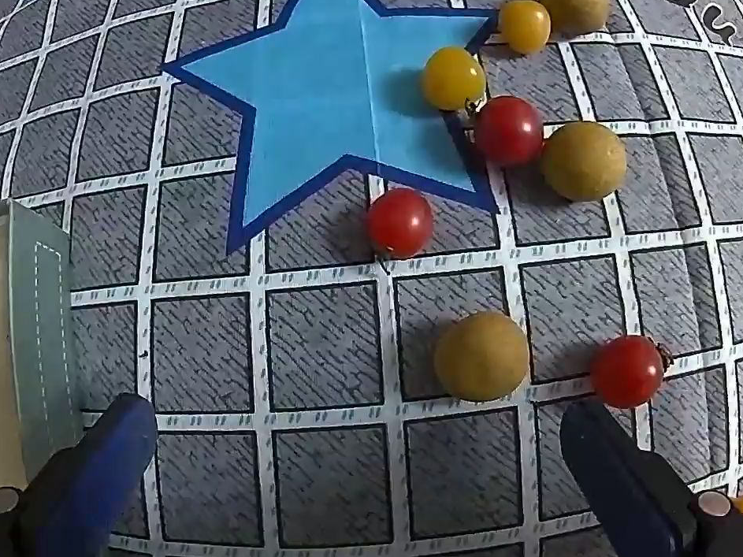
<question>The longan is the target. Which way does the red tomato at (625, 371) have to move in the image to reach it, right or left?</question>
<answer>left</answer>
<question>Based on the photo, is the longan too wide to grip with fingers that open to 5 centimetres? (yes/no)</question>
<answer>no</answer>
